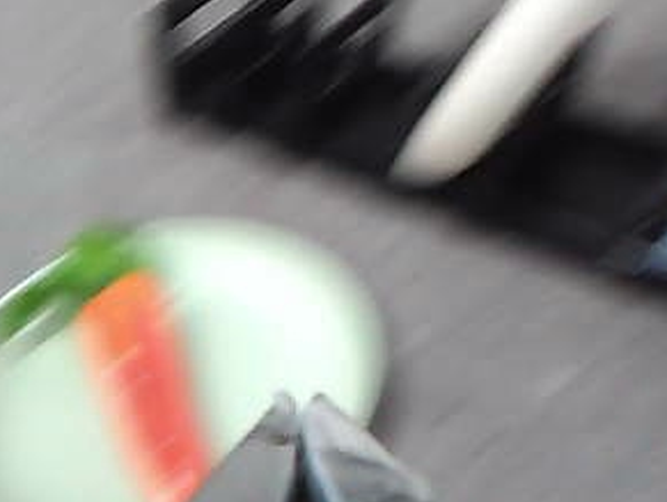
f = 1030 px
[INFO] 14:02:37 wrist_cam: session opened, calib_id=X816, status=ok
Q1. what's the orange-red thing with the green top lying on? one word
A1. Plate

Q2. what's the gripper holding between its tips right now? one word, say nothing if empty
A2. Nothing

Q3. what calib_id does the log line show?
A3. The calib_id is X816.

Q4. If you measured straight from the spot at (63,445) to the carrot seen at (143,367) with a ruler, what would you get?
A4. roughly 55 millimeters

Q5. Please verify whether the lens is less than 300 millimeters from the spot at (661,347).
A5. no

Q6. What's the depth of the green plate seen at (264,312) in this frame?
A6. roughly 527 millimeters

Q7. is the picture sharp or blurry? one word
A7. Blurry

